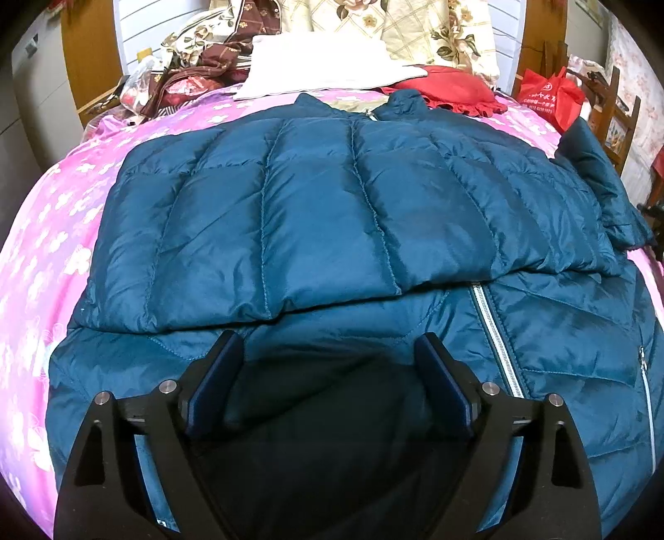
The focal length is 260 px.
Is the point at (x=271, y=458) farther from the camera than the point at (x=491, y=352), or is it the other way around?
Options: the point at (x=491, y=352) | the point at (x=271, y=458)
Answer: the point at (x=491, y=352)
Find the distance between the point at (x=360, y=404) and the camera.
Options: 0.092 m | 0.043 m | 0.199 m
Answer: 0.092 m
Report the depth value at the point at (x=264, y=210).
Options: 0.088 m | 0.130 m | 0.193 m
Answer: 0.130 m
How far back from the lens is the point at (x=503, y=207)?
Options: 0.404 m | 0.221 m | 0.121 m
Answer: 0.121 m
